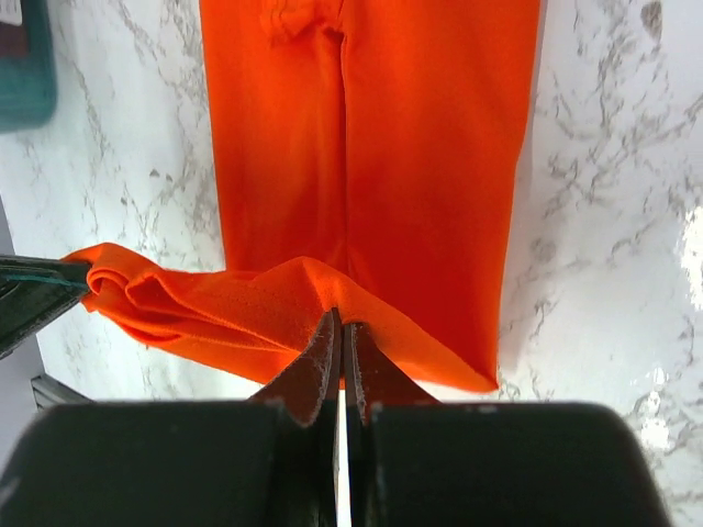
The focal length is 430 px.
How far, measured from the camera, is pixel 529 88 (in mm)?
201

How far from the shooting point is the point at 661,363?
20.4 cm

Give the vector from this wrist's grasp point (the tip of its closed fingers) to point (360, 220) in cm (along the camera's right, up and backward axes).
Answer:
(0.9, 4.7, -11.0)

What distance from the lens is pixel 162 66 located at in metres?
0.336

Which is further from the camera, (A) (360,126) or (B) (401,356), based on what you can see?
(A) (360,126)

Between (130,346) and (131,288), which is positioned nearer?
(131,288)

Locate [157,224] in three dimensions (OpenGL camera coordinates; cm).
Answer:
(-17.6, 3.7, -39.3)

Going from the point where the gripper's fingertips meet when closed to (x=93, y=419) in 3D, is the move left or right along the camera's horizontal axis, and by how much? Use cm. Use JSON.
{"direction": "left", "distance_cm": 1.8}

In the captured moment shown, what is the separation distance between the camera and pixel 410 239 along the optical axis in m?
0.246

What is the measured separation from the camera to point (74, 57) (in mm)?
396

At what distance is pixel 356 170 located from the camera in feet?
0.831

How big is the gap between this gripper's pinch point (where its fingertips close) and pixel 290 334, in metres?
0.027

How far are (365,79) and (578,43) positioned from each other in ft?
0.342

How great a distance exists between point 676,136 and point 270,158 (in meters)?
0.219

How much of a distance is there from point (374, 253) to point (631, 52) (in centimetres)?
15.5

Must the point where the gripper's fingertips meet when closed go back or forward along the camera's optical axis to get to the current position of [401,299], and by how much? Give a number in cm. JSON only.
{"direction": "forward", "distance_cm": 10.6}

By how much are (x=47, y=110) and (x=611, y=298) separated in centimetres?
52.4

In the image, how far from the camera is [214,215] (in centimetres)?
34.7

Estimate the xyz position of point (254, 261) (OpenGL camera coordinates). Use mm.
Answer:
(-70, 2, -316)

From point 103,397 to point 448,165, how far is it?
1.788ft

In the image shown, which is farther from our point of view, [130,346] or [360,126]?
[130,346]

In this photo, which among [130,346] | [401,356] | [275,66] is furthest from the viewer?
[130,346]

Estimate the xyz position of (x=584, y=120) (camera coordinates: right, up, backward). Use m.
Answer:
(0.108, 0.066, -0.195)

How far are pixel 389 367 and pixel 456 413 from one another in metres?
0.063

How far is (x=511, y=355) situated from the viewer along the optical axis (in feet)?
0.797

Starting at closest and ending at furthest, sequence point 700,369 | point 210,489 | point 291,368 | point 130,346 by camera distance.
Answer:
point 210,489, point 291,368, point 700,369, point 130,346

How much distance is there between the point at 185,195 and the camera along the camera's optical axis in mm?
361
